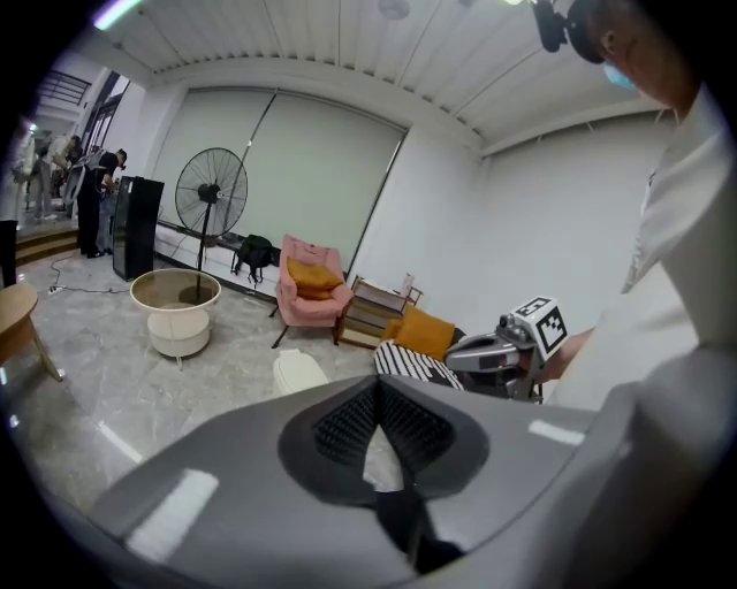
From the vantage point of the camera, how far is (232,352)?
3.526 ft

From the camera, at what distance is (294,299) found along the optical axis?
1.29 metres

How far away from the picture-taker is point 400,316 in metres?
1.98

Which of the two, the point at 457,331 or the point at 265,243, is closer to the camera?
the point at 457,331

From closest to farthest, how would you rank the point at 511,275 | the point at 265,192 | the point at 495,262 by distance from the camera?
the point at 511,275
the point at 495,262
the point at 265,192

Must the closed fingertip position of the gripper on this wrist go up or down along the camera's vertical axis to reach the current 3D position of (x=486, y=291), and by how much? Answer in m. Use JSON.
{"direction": "up", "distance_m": 0.071}

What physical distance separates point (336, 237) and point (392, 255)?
2.340ft

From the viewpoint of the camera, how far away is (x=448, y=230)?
6.271ft

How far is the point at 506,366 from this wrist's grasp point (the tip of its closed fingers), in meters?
0.22

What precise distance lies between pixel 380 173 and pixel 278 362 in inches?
87.10

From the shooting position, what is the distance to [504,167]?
1411 mm

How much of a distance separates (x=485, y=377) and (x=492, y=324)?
1.28m

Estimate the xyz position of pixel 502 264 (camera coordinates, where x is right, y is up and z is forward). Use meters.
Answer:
(1.152, 0.259, 1.299)

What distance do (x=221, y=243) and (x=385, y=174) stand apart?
2.31 meters

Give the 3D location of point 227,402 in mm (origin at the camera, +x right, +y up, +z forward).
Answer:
(-836, -635, 742)

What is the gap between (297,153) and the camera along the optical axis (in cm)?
167.0

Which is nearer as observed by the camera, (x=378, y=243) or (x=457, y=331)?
(x=457, y=331)

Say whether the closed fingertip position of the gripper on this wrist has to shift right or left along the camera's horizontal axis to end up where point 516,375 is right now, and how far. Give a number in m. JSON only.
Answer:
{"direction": "right", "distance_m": 0.222}

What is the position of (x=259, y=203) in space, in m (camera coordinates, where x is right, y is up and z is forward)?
(-1.366, 1.116, 1.782)

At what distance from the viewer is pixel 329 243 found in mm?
2046

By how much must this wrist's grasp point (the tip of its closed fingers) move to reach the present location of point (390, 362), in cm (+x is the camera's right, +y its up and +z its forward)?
(14.1, -46.6, 113.0)

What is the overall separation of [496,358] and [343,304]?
140.4 centimetres

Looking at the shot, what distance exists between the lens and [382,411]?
0.10m

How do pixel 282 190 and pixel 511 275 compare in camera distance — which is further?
pixel 282 190

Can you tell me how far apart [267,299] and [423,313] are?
5.895 ft

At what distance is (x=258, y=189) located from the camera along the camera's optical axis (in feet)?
5.67

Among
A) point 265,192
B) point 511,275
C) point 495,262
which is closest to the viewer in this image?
point 511,275
